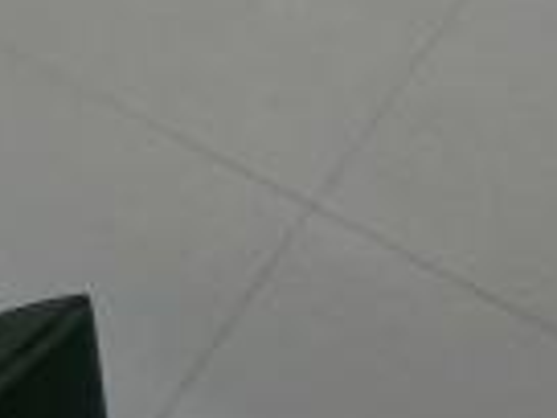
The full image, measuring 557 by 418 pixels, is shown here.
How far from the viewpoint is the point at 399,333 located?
0.596 ft

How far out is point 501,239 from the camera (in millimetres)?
186

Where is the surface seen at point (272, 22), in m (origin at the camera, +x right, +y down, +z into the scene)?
(0.000, -0.046, 0.229)

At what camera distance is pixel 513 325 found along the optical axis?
0.578 feet

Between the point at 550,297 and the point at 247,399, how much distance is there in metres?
0.066

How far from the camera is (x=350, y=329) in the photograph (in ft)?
0.606

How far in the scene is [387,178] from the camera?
0.200m

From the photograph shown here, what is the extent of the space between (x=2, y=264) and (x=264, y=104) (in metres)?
0.069

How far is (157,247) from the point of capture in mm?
205

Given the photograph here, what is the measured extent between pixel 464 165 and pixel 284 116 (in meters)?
0.045

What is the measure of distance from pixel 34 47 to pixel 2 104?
1.8 centimetres

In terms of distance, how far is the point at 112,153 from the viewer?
0.221 meters

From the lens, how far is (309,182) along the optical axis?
204 millimetres

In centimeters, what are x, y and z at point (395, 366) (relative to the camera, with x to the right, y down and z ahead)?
(2.4, 3.2, 17.8)

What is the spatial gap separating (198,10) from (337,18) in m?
0.036

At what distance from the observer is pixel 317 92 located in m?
0.216

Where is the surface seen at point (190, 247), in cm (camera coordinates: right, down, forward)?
(-1.8, 0.9, 20.3)

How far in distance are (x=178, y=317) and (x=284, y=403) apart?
31 mm
